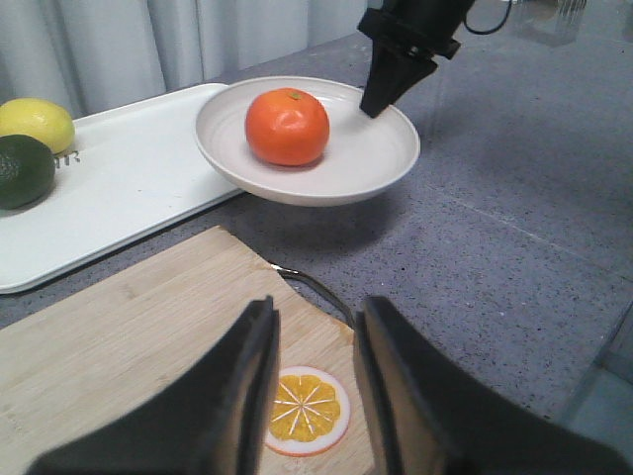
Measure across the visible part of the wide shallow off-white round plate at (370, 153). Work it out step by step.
Physical span ≈ 18.9 cm
Edges: (196, 128), (418, 155)
Span in pixels = √((418 − 196)² + (155 − 128)²) = 224 px
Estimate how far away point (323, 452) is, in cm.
27.2
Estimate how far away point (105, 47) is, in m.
0.66
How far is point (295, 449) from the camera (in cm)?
27.3
